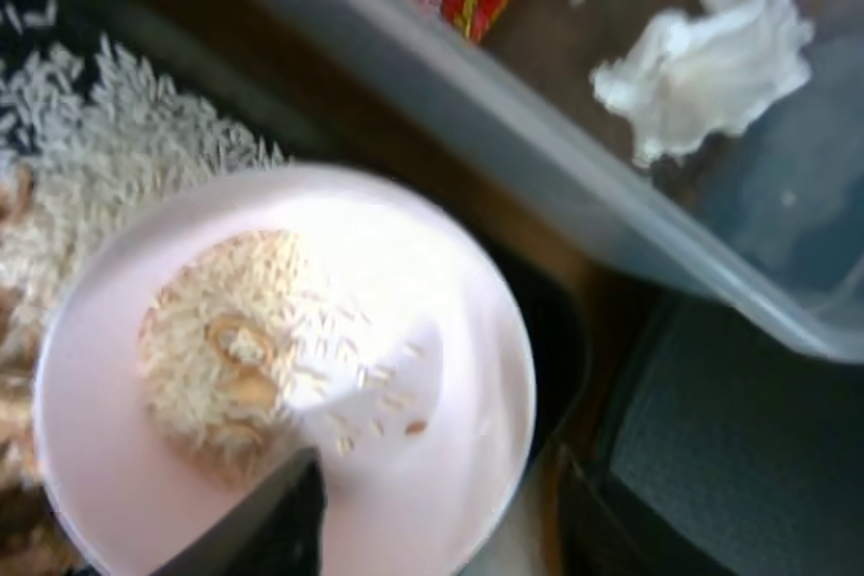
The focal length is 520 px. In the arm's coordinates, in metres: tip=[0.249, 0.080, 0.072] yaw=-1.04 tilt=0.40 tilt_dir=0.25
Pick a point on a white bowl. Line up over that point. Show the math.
White bowl: at (410, 418)
Where the gripper would land: (416, 384)
Offset right in the picture ≈ -0.001 m
Offset up in the picture ≈ -0.010 m
Picture right, in the arm's axes = (cos(yaw), sin(yaw)) = (cos(-1.04), sin(-1.04)) = (0.506, -0.862)
Picture up, in the arm's axes = (-sin(yaw), cos(yaw)) = (0.862, 0.506)
Move = offset right × picture right + offset up × picture up = -0.001 × (0.506, -0.862) + (-0.010) × (0.862, 0.506) = (-0.009, -0.004) m
Goal = tip + move = (0.249, 0.080) + (-0.009, -0.004) = (0.240, 0.076) m
Length of the move = √((-0.009)² + (-0.004)²) = 0.010 m
Lined up before moving (within 0.02 m)? 0.010 < 0.02, so yes
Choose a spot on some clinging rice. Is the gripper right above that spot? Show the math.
Clinging rice: at (228, 368)
Where the gripper would land: (416, 384)
Offset right in the picture ≈ -0.056 m
Offset up in the picture ≈ 0.005 m
Picture right, in the arm's axes = (cos(yaw), sin(yaw)) = (cos(-1.04), sin(-1.04)) = (0.506, -0.862)
Picture up, in the arm's axes = (-sin(yaw), cos(yaw)) = (0.862, 0.506)
Move = offset right × picture right + offset up × picture up = -0.056 × (0.506, -0.862) + 0.005 × (0.862, 0.506) = (-0.024, 0.051) m
Goal = tip + move = (0.249, 0.080) + (-0.024, 0.051) = (0.225, 0.131) m
Length of the move = √((-0.024)² + 0.051²) = 0.056 m
Lined up (within 0.02 m)? 0.056 ≥ 0.02, so no
